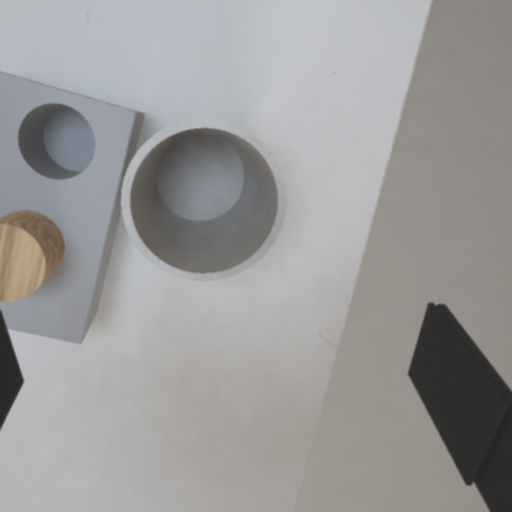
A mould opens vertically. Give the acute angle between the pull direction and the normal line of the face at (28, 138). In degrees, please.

90

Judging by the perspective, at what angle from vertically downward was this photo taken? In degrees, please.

20

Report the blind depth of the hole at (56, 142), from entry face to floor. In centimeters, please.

2.9

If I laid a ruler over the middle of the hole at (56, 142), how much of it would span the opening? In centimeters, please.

3.0

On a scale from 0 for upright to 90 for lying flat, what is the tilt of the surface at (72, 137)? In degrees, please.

90

